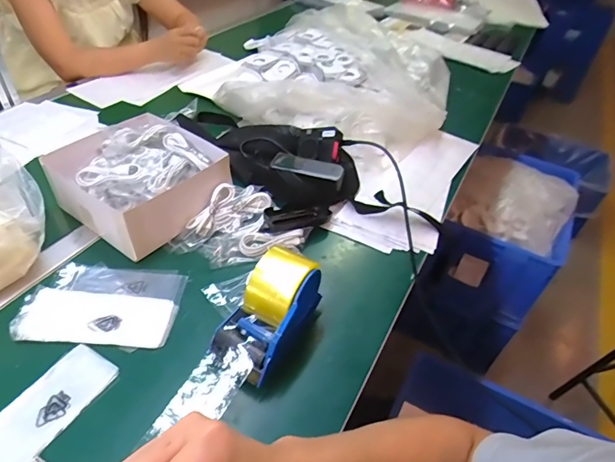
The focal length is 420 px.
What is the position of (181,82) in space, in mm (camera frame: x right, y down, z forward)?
(-321, -377, 1056)

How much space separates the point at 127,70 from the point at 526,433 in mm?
1392

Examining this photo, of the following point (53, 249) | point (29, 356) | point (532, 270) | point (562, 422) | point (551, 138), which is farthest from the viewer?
point (551, 138)

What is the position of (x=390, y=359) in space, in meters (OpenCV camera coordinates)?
(0.257, 0.395, 1.281)

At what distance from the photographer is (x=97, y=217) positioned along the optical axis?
596 millimetres

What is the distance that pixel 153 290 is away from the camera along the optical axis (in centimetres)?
57.1

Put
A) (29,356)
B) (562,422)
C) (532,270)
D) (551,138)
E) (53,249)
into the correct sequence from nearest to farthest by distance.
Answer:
(29,356) < (53,249) < (562,422) < (532,270) < (551,138)

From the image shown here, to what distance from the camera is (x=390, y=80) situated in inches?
39.81

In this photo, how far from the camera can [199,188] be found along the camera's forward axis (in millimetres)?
658

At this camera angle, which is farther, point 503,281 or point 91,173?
point 503,281

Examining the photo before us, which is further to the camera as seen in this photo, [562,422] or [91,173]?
[562,422]

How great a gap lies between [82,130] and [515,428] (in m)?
1.29

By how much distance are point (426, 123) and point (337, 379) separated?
1.956 feet

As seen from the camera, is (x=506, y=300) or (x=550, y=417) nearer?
(x=550, y=417)

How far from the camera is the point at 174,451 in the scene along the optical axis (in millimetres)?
238

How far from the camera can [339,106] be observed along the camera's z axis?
2.990 ft

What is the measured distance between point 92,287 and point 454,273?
1000 millimetres

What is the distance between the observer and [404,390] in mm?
1289

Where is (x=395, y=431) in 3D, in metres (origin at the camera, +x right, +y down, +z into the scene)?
(0.077, 0.174, 0.361)

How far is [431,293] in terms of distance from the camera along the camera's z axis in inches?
51.74

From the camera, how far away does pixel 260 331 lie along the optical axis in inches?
18.42

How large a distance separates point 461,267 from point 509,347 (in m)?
0.49

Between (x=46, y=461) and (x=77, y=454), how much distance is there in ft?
0.09
